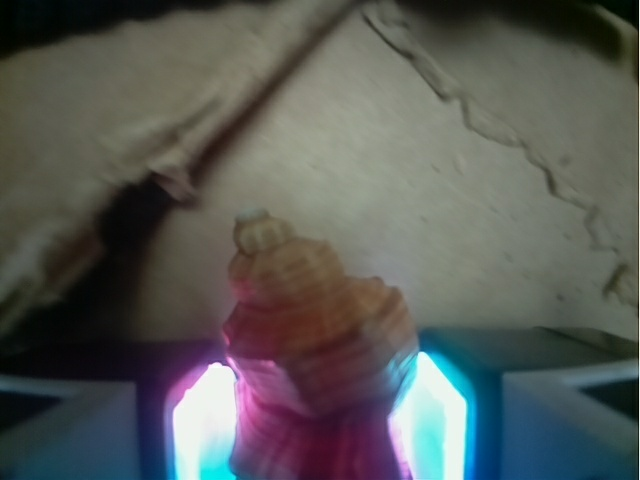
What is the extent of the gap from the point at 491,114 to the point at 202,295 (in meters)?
0.064

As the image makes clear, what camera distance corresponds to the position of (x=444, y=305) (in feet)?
0.203

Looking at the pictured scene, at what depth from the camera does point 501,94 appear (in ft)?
0.197

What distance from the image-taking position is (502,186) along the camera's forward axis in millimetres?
61

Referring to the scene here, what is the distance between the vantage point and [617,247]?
0.061 meters

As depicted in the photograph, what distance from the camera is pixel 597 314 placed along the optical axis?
61 millimetres

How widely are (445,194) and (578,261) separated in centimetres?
3.1

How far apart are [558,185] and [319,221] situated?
0.047m

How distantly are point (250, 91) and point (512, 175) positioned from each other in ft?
0.164

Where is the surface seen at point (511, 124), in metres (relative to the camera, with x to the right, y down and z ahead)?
(0.039, -0.023, 0.060)

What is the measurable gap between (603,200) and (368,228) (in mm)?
48

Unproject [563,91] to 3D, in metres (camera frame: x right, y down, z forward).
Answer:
(0.051, -0.030, 0.060)

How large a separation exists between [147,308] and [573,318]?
8.3cm

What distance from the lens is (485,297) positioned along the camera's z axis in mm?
62

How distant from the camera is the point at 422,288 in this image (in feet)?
0.202

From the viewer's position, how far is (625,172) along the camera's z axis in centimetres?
6.0

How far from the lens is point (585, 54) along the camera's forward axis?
6.0 centimetres

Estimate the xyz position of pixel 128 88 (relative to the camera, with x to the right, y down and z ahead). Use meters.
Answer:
(-0.030, -0.026, 0.054)
